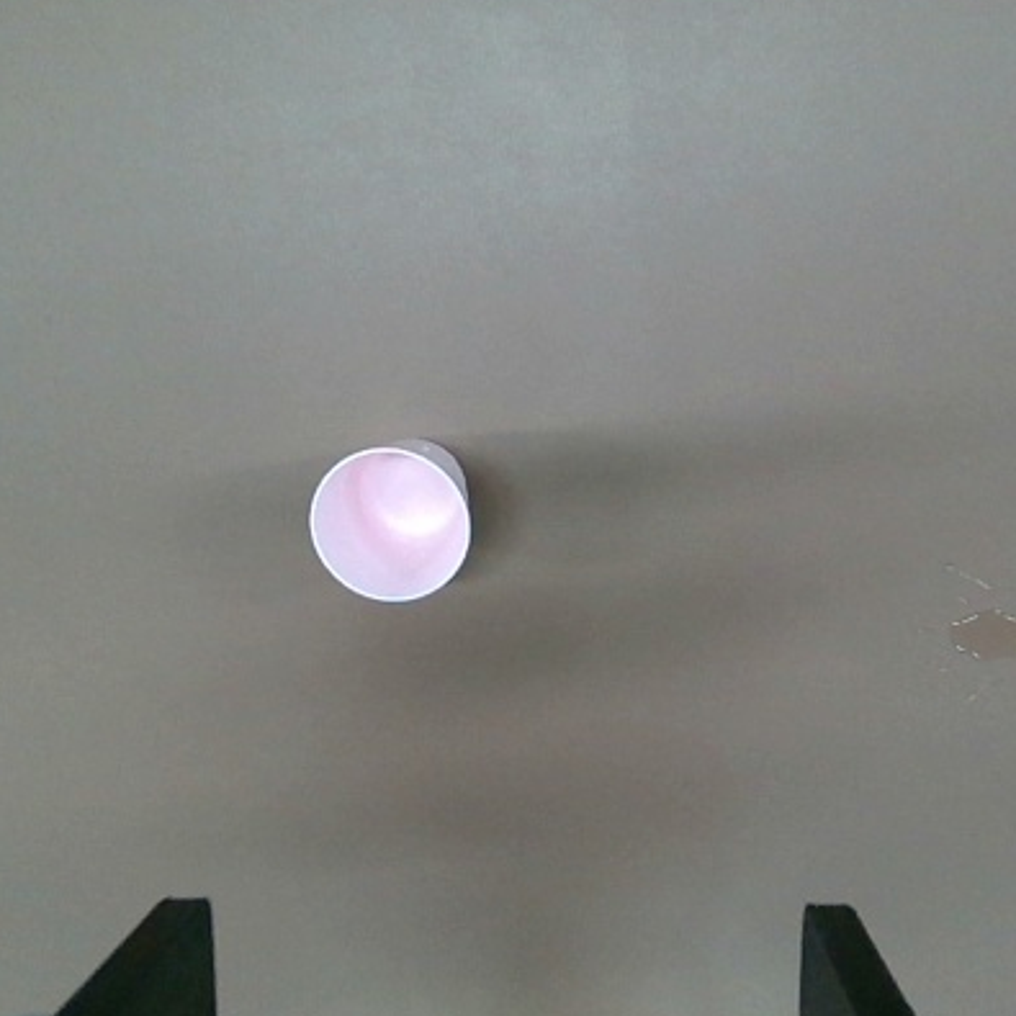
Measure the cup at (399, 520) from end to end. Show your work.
True size: about 8.4 cm
Endpoints: (309, 520), (469, 520)
Apparent size = 469 - 309 = 160 px
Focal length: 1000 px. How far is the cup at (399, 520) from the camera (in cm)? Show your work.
Distance = focal length * true size / apparent size = 1000 * 8.4 / 160 = 52.5 cm
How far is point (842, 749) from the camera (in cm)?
60.6
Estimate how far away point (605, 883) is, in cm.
63.1
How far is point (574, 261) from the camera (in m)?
0.520
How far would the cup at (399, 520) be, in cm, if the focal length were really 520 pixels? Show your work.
Distance = focal length * true size / apparent size = 520 * 8.4 / 160 = 27.3 cm
